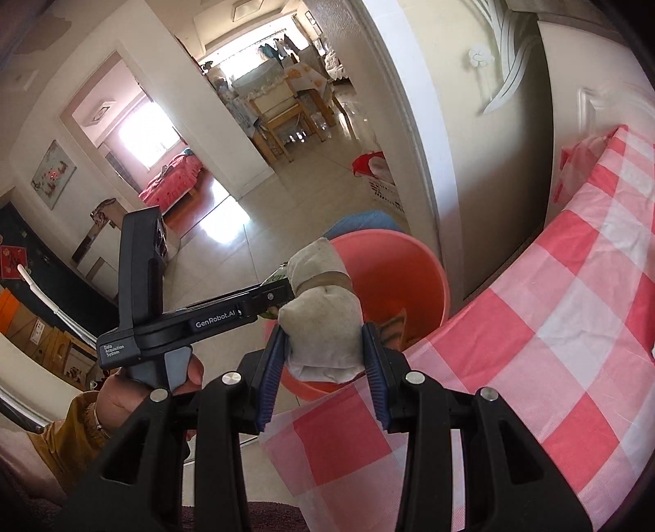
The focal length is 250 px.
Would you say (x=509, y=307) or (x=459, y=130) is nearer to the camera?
(x=509, y=307)

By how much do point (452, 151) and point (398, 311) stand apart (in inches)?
11.69

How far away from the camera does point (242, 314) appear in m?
0.15

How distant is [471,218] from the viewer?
475mm

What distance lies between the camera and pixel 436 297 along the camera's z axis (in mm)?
286

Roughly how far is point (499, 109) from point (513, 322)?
1.467ft

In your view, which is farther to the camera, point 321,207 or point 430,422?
point 321,207

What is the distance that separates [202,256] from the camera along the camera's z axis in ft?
5.98

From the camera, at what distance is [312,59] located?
1.88 meters

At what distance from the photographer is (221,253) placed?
1.67m

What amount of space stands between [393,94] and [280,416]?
14.64 inches

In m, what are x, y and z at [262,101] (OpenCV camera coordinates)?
(-0.502, -1.351, 1.681)

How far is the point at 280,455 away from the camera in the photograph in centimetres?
14.4

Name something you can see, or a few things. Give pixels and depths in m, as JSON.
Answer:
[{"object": "red-covered bed", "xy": [172, 180], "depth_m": 2.996}]

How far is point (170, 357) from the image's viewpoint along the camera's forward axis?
15.3cm

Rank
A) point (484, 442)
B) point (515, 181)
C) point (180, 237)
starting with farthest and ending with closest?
point (180, 237), point (515, 181), point (484, 442)

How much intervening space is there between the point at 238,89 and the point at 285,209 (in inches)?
44.10

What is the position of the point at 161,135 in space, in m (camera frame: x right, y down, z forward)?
(-2.932, -2.356, 3.345)
